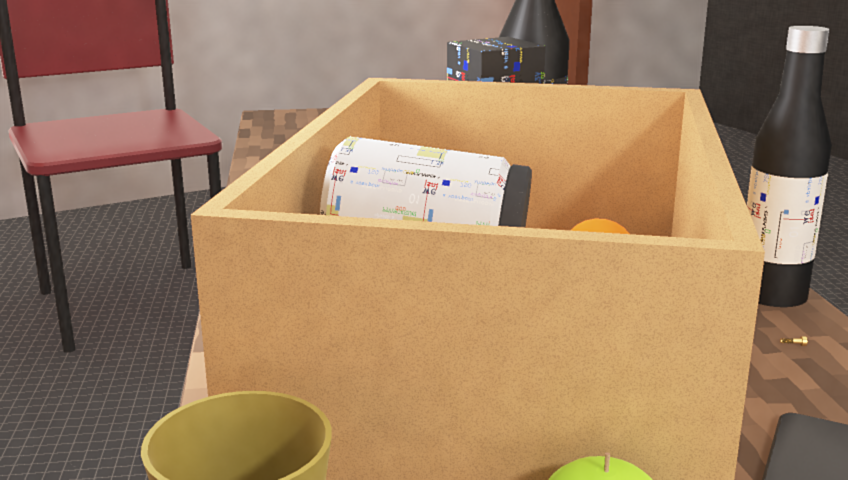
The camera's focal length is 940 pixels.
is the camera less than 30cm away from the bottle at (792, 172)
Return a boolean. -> false
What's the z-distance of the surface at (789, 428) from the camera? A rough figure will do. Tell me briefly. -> Around 61cm.
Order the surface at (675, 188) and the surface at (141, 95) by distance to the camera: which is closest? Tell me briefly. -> Closer: the surface at (675, 188)
